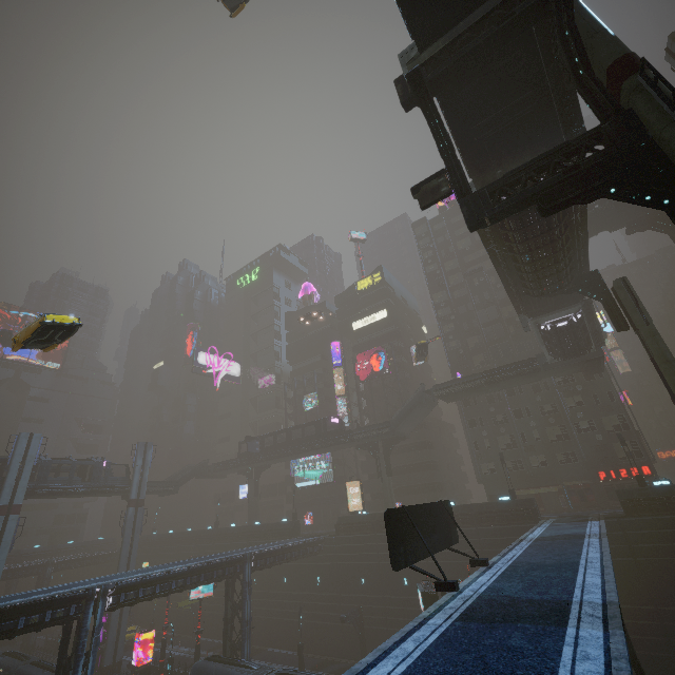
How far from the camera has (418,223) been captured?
63.8 meters

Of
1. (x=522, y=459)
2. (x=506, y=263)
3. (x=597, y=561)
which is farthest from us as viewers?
(x=522, y=459)

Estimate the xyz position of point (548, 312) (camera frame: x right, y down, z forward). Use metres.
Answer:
(19.45, -2.28, 31.05)

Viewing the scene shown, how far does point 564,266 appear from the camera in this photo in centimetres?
2280

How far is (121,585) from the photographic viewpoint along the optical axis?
82.0 ft

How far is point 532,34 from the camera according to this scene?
14.2 metres

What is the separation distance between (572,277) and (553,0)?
1742 cm

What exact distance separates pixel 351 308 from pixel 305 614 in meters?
48.4

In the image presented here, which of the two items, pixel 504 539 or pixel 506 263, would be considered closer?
pixel 506 263

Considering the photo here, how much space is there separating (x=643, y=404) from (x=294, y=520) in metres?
78.6

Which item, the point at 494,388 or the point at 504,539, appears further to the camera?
the point at 494,388

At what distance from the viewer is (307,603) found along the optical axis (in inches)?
1670

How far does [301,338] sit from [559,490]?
52.6 m

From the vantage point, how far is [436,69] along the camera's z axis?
47.7 feet

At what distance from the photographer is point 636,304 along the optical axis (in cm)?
2184

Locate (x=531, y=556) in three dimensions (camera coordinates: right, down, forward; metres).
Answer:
(9.60, 10.85, 16.73)

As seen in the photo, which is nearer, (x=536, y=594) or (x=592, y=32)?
(x=536, y=594)

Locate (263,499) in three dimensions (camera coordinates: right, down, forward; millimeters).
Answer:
(-15683, 34148, 71188)

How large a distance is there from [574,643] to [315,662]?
142 feet

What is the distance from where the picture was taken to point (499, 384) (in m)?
39.8

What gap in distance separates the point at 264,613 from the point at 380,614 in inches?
713

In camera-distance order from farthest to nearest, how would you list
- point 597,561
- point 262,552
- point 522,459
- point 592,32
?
point 522,459
point 262,552
point 597,561
point 592,32

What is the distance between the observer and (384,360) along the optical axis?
189 feet
